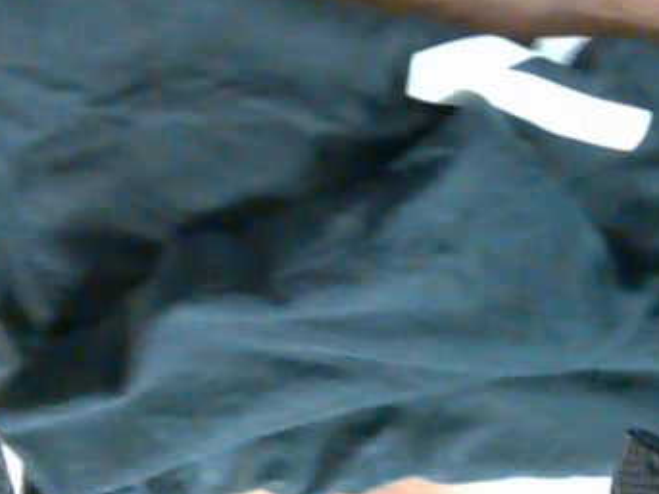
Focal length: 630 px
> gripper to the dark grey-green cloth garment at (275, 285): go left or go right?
Left.
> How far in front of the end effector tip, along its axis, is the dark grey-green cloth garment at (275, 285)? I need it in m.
~0.093 metres.
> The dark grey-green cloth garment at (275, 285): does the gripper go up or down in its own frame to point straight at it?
Down.
